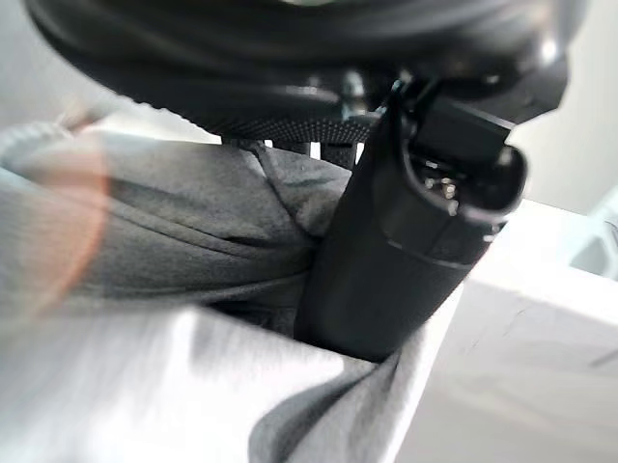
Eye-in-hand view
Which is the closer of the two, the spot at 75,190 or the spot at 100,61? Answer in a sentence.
Comparing how far the spot at 75,190 and the spot at 100,61 are from the camera, the nearer is the spot at 100,61.
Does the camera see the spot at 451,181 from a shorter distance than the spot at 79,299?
Yes.
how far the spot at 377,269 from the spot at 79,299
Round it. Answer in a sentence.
The distance separating the spot at 377,269 and the spot at 79,299 is roughly 8 centimetres.
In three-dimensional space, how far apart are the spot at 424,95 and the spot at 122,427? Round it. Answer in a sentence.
The spot at 122,427 lies at a distance from the spot at 424,95 of about 9 centimetres.
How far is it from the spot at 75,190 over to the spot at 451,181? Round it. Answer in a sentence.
The distance separating the spot at 75,190 and the spot at 451,181 is roughly 11 centimetres.
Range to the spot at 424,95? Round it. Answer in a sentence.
The distance from the camera to the spot at 424,95 comes out to 5 centimetres.
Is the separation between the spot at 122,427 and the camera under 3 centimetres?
No.
